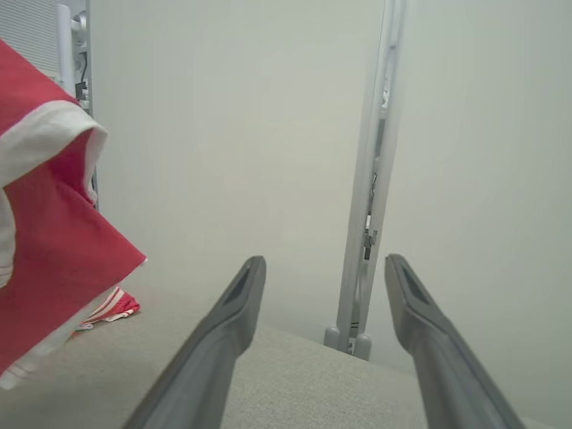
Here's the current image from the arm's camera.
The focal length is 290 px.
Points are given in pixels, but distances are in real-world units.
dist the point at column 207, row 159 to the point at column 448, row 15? 623 mm
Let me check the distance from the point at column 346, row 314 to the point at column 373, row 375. 315 mm
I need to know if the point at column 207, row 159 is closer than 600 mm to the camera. no
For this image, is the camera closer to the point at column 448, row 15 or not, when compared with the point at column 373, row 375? no
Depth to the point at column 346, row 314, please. 668 mm
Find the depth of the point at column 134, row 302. 481 mm
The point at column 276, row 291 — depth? 761 mm
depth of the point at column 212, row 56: 774 mm
